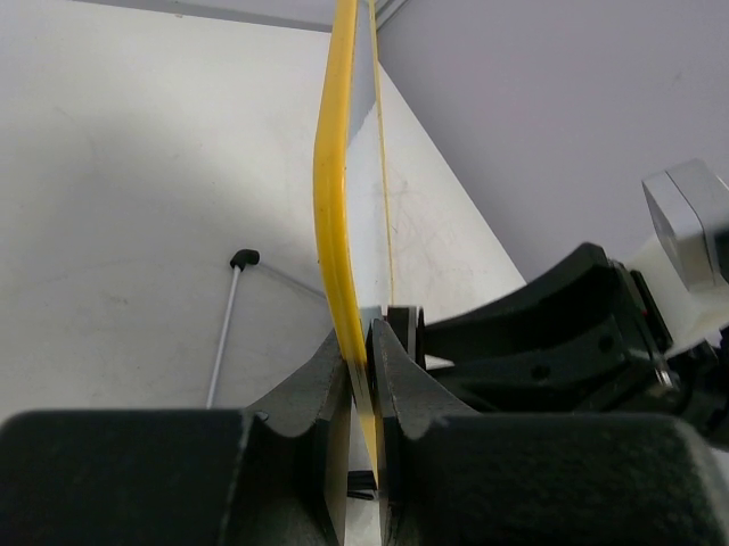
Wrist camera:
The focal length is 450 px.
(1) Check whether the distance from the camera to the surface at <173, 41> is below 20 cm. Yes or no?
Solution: No.
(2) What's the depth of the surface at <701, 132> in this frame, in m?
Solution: The depth is 0.655 m.
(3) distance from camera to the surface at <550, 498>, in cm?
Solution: It's roughly 3.0 cm from the lens.
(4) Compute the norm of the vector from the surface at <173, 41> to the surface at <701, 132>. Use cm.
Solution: They're about 71.7 cm apart.
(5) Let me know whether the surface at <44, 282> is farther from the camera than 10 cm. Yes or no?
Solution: Yes.
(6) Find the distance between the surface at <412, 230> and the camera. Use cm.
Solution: It's about 57.6 cm away.
